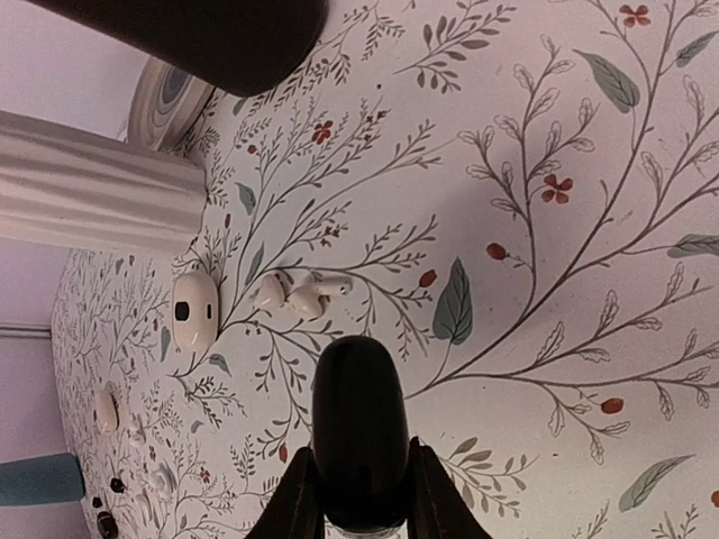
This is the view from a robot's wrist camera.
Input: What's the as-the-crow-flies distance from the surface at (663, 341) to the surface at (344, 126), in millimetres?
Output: 173 mm
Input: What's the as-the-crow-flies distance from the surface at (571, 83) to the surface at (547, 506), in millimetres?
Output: 162 mm
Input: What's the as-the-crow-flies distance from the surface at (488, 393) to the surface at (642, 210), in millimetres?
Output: 87 mm
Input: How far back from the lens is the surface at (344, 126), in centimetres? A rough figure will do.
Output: 19 cm
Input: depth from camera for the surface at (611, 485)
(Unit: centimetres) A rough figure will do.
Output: 10 cm
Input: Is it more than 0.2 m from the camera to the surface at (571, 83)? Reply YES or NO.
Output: NO
